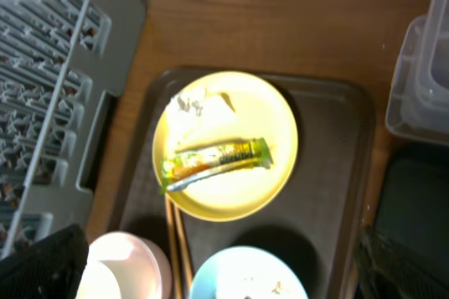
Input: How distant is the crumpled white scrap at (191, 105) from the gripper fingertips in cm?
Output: 28 cm
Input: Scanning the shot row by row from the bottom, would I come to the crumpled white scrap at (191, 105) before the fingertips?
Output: no
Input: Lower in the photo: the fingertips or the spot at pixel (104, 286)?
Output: the spot at pixel (104, 286)
